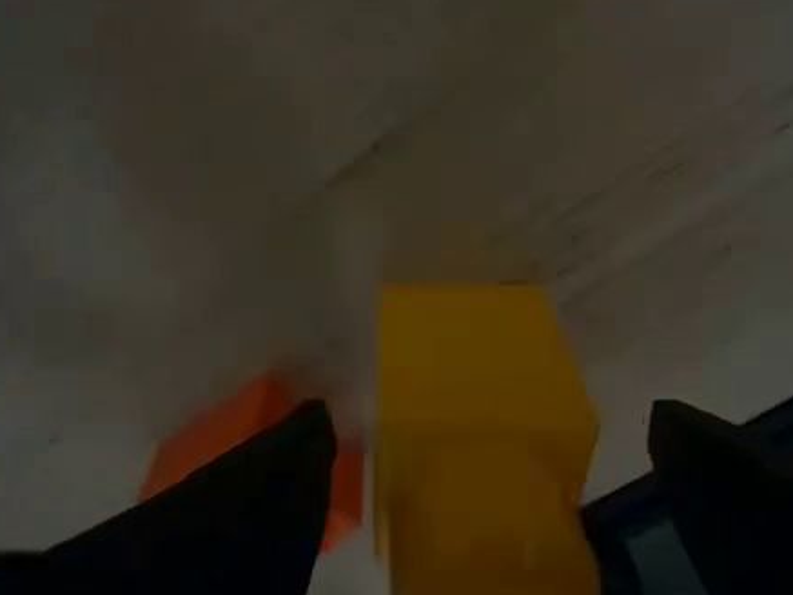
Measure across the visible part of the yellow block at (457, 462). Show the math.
Real size ≈ 3.1 cm
Edge pixels: (374, 462), (590, 462)
Size in the image = 590 − 374 = 216 px
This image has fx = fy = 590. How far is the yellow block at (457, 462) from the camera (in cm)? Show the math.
Distance from the camera = focal length × real size / size in the image = 590 × 3.1 / 216 = 8.5 cm
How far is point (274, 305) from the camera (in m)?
0.111
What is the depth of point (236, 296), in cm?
10.9
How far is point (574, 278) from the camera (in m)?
0.112
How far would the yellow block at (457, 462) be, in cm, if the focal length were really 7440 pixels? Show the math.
Distance from the camera = focal length × real size / size in the image = 7440 × 3.1 / 216 = 106.8 cm
